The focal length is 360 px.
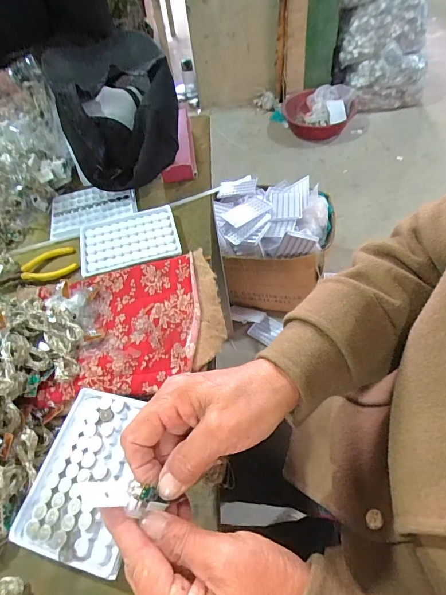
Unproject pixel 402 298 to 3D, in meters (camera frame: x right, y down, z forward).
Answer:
(0.142, 0.001, 0.282)

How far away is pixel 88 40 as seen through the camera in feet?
2.582

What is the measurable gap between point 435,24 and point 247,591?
2.870 metres

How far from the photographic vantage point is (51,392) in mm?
352

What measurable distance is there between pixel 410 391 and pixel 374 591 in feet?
0.580

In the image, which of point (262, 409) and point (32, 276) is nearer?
point (262, 409)

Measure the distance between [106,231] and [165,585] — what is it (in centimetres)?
40.8

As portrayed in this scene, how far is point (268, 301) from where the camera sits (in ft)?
3.781

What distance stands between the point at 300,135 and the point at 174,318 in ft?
5.226

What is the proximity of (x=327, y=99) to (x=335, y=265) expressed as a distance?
94.9 cm

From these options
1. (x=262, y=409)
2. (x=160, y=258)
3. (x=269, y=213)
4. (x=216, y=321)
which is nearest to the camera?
(x=262, y=409)

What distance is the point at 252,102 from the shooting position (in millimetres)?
1904

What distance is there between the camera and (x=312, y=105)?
1.780 m

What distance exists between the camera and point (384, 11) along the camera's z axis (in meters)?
1.455

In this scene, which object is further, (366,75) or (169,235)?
(366,75)

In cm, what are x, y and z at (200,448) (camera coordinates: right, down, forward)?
(-1.4, 9.3, 21.8)

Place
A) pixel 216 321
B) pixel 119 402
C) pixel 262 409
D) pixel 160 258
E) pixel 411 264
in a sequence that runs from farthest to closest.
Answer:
pixel 160 258
pixel 216 321
pixel 119 402
pixel 411 264
pixel 262 409

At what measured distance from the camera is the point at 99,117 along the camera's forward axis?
0.491 meters

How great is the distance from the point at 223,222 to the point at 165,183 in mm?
507

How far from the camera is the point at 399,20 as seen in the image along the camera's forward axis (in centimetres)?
146.5

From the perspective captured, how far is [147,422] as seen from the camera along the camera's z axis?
0.231 meters

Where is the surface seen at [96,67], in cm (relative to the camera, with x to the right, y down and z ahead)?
(-19.4, -35.2, 54.6)

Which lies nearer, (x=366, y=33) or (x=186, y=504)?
(x=186, y=504)
